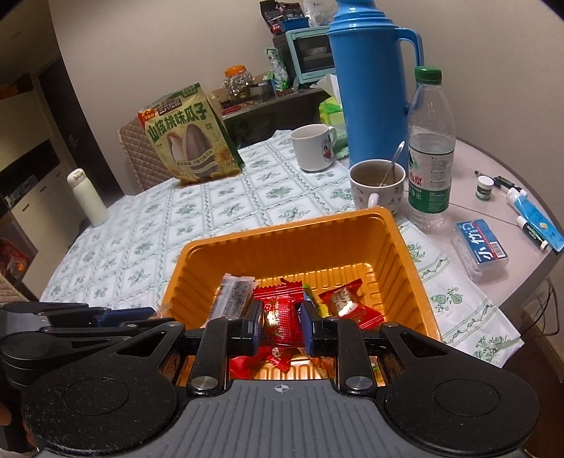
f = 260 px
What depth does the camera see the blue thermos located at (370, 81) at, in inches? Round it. 14 in.
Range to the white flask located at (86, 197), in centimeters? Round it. 62 cm.
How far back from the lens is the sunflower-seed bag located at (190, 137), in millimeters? 560 mm.
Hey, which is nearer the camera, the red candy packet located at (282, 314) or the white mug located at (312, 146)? The red candy packet.
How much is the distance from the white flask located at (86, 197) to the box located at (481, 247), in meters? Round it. 0.91 m.
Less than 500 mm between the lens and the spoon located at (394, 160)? Yes.
